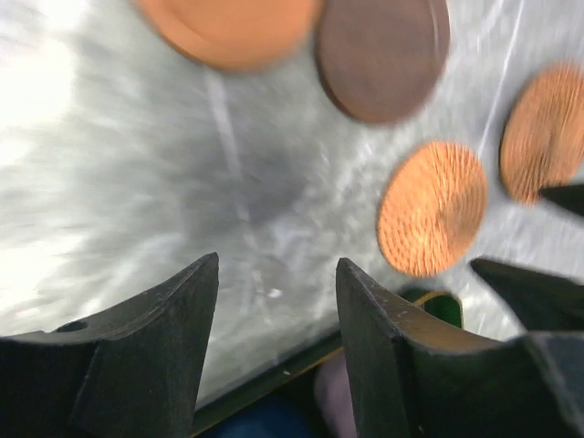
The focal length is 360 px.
After turning this image 90 degrees to the right, is the dark brown coaster near (381,49) in the top or bottom half? Answer in JSON.
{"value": "bottom"}
For the dark brown coaster near (381,49) to come early in a sideways sweep across the picture, which side should the sweep start on, right or left? Answer in JSON.
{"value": "right"}
